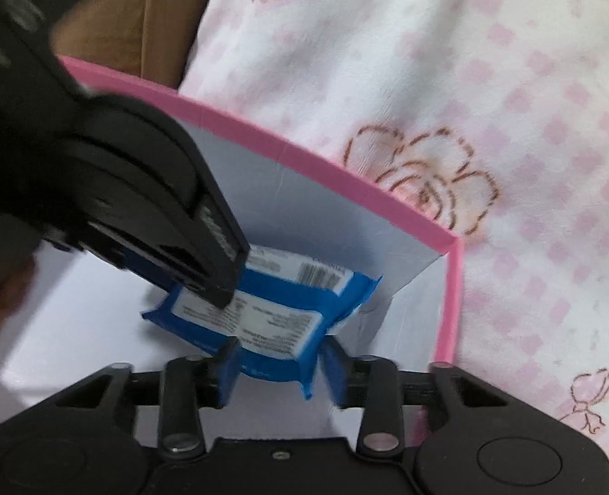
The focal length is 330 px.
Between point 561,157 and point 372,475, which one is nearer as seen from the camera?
point 372,475

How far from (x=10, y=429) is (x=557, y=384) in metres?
0.352

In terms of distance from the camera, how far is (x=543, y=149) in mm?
173

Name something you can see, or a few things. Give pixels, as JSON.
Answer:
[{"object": "pink box", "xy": [323, 161]}, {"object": "pink-checked blanket", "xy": [510, 90]}]

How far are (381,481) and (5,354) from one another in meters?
0.219

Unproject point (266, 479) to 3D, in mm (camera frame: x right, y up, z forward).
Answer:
(-5, -37, 44)

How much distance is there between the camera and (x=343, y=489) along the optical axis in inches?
1.67

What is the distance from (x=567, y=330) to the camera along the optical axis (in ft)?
0.668

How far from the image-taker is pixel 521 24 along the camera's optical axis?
0.496ft

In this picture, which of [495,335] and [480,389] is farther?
[495,335]

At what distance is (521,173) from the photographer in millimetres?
186

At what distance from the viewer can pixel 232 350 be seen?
0.345 ft

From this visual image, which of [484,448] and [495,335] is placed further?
[495,335]

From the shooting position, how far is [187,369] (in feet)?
0.263

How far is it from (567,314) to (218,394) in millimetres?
257

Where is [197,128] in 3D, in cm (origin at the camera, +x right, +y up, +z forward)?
(-6.2, 7.1, 18.4)

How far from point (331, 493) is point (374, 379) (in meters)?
0.041

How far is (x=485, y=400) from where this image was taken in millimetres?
69
